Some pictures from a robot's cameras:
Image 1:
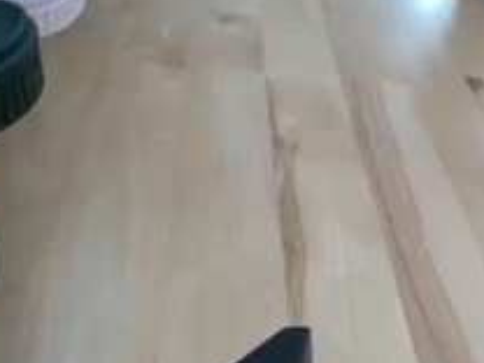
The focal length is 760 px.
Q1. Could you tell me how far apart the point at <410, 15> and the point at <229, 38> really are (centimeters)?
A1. 16.9 cm

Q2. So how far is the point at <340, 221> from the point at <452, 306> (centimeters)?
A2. 6.3 cm

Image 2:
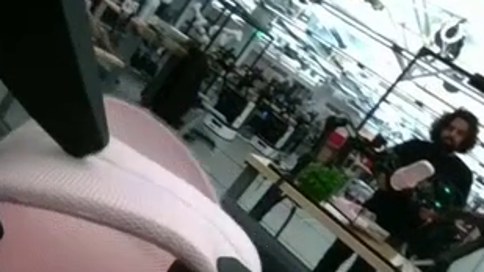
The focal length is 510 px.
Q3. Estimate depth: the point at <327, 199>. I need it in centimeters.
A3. 271.2 cm

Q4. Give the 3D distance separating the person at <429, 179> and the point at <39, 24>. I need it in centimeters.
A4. 308.2 cm

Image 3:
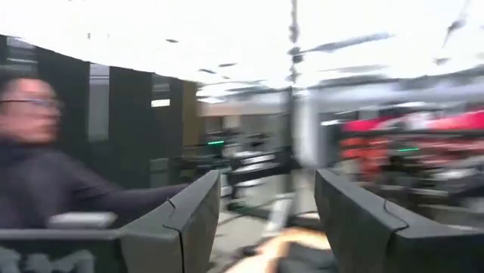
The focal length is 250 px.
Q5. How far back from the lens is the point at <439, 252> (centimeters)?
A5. 4.6 cm

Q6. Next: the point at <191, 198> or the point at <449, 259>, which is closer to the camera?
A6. The point at <449, 259>

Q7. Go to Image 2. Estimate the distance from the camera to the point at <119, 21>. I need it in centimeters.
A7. 358.7 cm

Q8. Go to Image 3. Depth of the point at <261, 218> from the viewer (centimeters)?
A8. 84.8 cm

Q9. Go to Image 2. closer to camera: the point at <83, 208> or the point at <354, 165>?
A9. The point at <83, 208>

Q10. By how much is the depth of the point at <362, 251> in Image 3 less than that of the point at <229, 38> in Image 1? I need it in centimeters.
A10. 41.0 cm

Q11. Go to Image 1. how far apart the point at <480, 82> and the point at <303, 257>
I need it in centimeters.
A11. 24.8 cm

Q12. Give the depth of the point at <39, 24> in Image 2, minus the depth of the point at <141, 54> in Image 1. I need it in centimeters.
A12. -32.0 cm

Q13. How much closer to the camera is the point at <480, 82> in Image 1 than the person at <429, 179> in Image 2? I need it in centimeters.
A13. 251.1 cm

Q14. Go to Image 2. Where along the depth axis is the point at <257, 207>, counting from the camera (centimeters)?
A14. 305.7 cm

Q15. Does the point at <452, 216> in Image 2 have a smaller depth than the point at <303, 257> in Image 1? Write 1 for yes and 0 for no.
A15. 0

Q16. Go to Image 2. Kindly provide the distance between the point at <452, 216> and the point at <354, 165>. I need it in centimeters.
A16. 57.2 cm

